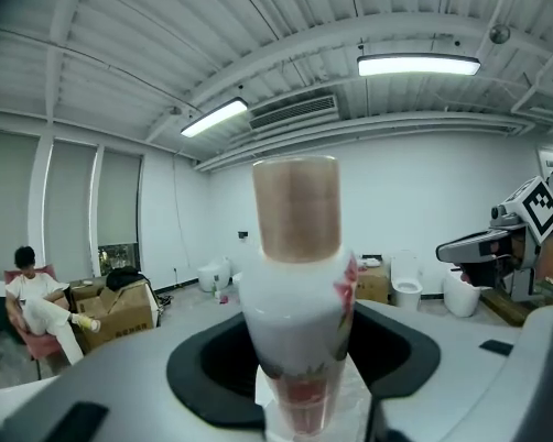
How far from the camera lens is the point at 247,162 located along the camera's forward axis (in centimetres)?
320.3

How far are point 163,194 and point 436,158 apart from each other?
4.585m

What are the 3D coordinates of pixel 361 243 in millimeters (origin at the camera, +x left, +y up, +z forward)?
(-1251, -334, 2232)

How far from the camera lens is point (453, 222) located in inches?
61.67

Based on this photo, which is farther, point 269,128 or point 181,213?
point 181,213

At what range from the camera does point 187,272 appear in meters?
3.185

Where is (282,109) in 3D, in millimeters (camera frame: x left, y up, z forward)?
(-46, 1452, 1935)

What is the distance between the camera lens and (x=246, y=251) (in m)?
3.266

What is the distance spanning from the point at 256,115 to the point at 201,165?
1.626m

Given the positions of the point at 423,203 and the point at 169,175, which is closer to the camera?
the point at 423,203

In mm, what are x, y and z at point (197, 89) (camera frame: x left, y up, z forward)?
(957, 1521, 1592)

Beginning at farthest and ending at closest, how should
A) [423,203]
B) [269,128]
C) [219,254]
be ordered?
[219,254], [269,128], [423,203]

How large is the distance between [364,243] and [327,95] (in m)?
2.141

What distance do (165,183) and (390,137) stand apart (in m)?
3.947

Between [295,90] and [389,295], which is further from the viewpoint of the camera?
[389,295]

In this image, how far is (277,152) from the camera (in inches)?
113.60

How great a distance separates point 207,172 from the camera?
12.220 ft

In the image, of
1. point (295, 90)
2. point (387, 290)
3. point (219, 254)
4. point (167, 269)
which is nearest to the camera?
point (387, 290)

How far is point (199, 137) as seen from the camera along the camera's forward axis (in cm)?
284.9

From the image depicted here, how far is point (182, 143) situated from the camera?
9.680ft

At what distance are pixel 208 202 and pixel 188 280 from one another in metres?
1.746

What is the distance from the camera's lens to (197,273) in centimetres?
287.9

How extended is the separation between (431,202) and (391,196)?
59.4cm
